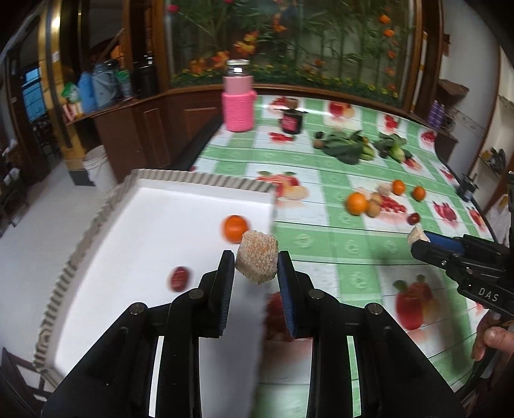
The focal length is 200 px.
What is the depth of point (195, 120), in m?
1.248
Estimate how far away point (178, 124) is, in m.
1.268
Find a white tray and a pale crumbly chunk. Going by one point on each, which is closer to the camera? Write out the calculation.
White tray: pixel (161, 221), depth: about 24.6 cm
Pale crumbly chunk: pixel (257, 253), depth: about 11.4 cm
Depths: 11.4 < 24.6
Answer: pale crumbly chunk
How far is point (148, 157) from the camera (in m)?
1.316
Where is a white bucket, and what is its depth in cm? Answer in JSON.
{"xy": [97, 164], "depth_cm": 127.1}
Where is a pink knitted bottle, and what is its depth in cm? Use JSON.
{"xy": [238, 97], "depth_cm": 40.7}
